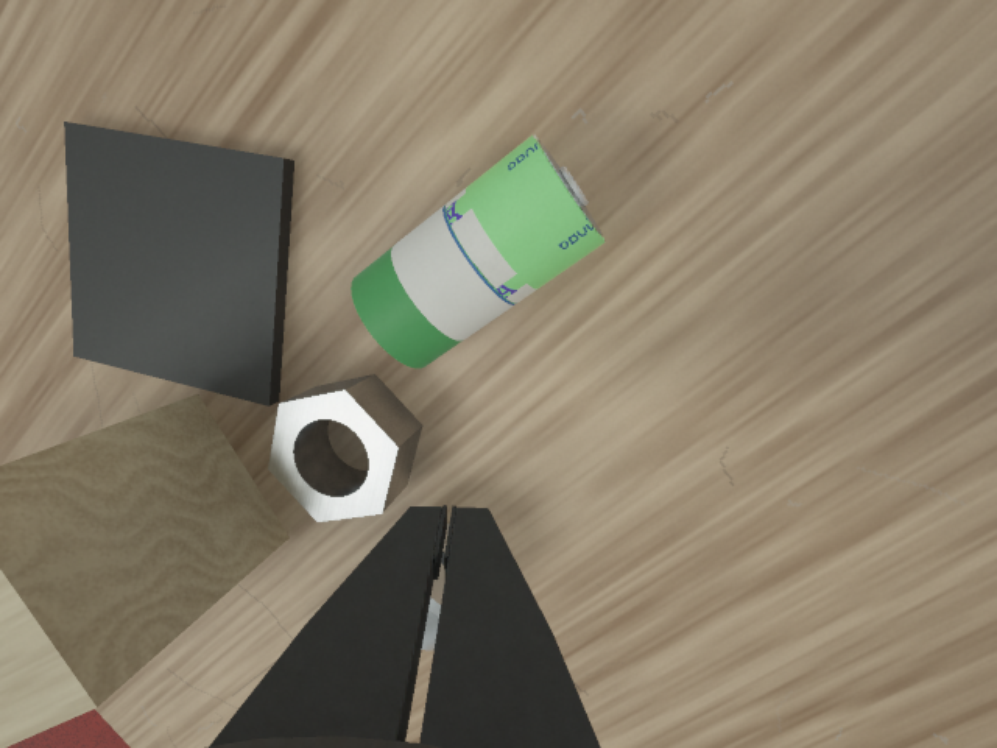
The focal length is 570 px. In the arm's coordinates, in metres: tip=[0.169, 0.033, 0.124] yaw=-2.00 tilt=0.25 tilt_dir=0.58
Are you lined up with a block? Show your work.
Block: at (117, 557)
Spot straight below the gripper: (500, 438)
Offset right in the image ≈ -0.076 m
Offset up in the image ≈ -0.019 m
Image right, in the arm's axes = (cos(yaw), sin(yaw)) = (cos(-2.00), sin(-2.00)) = (-0.416, -0.909)
Image up, in the arm's axes = (-sin(yaw), cos(yaw)) = (0.909, -0.416)
Move = offset right * image right + offset up * image up = -0.076 * (-0.416, -0.909) + (-0.019) * (0.909, -0.416) = (0.014, 0.077) m
Target = tip + move = (0.169, 0.033) + (0.014, 0.077) = (0.183, 0.110) m
Distance to move = sqrt(0.014^2 + 0.077^2) = 0.078 m
Lined up (within 0.02 m)? 0.078 >= 0.02, so no
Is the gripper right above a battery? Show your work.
Battery: at (475, 256)
Spot straight below the gripper: (500, 438)
Offset right in the image ≈ -0.001 m
Offset up in the image ≈ 0.047 m
Image right, in the arm's axes = (cos(yaw), sin(yaw)) = (cos(-2.00), sin(-2.00)) = (-0.416, -0.909)
Image up, in the arm's axes = (-sin(yaw), cos(yaw)) = (0.909, -0.416)
Move = offset right * image right + offset up * image up = -0.001 * (-0.416, -0.909) + 0.047 * (0.909, -0.416) = (0.043, -0.019) m
Target = tip + move = (0.169, 0.033) + (0.043, -0.019) = (0.212, 0.014) m
Distance to move = sqrt(0.043^2 + (-0.019)^2) = 0.047 m
Lined up (within 0.02 m)? 0.047 >= 0.02, so no
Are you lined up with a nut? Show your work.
Nut: at (320, 463)
Spot straight below the gripper: (500, 438)
Offset right in the image ≈ -0.048 m
Offset up in the image ≈ -0.009 m
Image right, in the arm's axes = (cos(yaw), sin(yaw)) = (cos(-2.00), sin(-2.00)) = (-0.416, -0.909)
Image up, in the arm's axes = (-sin(yaw), cos(yaw)) = (0.909, -0.416)
Move = offset right * image right + offset up * image up = -0.048 * (-0.416, -0.909) + (-0.009) * (0.909, -0.416) = (0.012, 0.047) m
Target = tip + move = (0.169, 0.033) + (0.012, 0.047) = (0.181, 0.080) m
Distance to move = sqrt(0.012^2 + 0.047^2) = 0.049 m
Lined up (within 0.02 m)? 0.049 >= 0.02, so no
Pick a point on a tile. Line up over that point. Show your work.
Tile: at (179, 259)
Spot straight below the gripper: (500, 438)
Offset right in the image ≈ -0.087 m
Offset up in the image ≈ 0.044 m
Image right, in the arm's axes = (cos(yaw), sin(yaw)) = (cos(-2.00), sin(-2.00)) = (-0.416, -0.909)
Image up, in the arm's axes = (-sin(yaw), cos(yaw)) = (0.909, -0.416)
Move = offset right * image right + offset up * image up = -0.087 * (-0.416, -0.909) + 0.044 * (0.909, -0.416) = (0.076, 0.061) m
Target = tip + move = (0.169, 0.033) + (0.076, 0.061) = (0.245, 0.094) m
Distance to move = sqrt(0.076^2 + 0.061^2) = 0.097 m
Lined up to begin with (within 0.02 m)? 0.097 >= 0.02, so no
